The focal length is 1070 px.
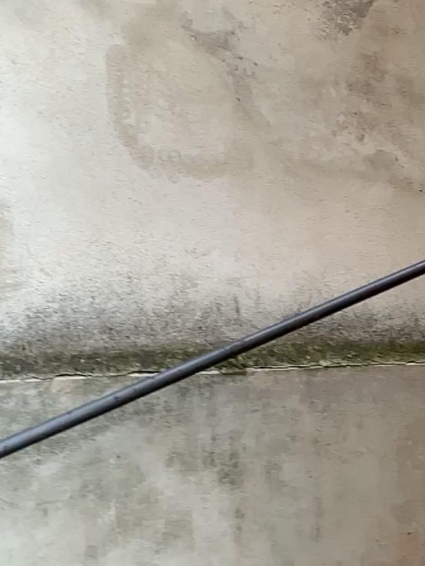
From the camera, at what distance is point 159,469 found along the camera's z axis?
2.03m

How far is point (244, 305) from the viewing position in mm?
2226

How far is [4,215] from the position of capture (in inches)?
79.1

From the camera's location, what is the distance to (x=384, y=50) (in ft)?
8.43

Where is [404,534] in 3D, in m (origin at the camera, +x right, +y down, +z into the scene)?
(0.42, 0.55, 2.29)

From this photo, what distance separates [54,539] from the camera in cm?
190

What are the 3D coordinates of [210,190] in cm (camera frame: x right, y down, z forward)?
(-1, -20, 226)

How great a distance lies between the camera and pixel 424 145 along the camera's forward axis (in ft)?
8.43

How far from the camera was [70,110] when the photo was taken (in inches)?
83.6

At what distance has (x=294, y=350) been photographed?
2213 mm

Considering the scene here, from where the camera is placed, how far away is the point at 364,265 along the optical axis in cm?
239

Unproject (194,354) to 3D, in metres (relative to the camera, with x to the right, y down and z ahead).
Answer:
(-0.03, 0.14, 2.09)
